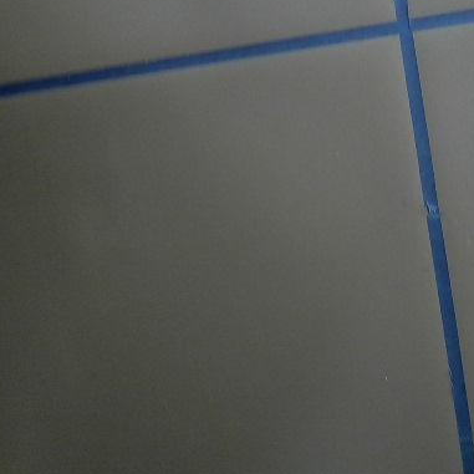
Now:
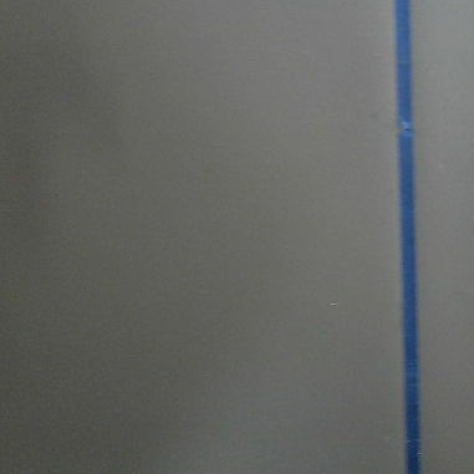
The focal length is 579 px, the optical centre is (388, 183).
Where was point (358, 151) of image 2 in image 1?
[393, 236]
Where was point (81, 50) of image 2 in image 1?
[143, 176]
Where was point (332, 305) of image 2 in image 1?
[385, 380]
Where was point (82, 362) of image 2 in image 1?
[163, 457]
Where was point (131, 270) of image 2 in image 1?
[200, 367]
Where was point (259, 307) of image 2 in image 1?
[318, 390]
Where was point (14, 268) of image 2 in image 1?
[96, 375]
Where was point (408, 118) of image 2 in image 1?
[434, 202]
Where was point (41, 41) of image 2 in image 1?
[108, 172]
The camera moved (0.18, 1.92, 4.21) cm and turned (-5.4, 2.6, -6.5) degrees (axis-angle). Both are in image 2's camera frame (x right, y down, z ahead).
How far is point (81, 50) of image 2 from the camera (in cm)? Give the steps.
Same point in image 1: (143, 176)
Lens distortion: small
Without the rotation = (143, 176) rotated by (5.4, -2.6, 6.5) degrees = (115, 90)
Disparity in y = 90 - 50 = 40 px
Pixels from centre = 90 - 183 = -93 px
Depth = (focal length * move down - pixels from centre * move ahead) / disparity = (579 * 1.92 - (-93) * 4.21) / 40 = (1111.68 - (-391.53)) / 40 = 1503.21 / 40 = 37.6 cm
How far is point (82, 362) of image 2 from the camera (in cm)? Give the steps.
Same point in image 1: (163, 457)
Lens distortion: small
Without the rotation = (163, 457) rotated by (5.4, -2.6, 6.5) degrees = (115, 370)
Disparity in x = 115 - 82 = 33 px
Pixels from centre = 115 - 388 = -273 px
Depth = (focal length * move right - pixels from centre * move ahead) / disparity = (579 * 0.18 - (-273) * 4.21) / 33 = (104.22 - (-1149.33)) / 33 = 1253.55 / 33 = 38.0 cm
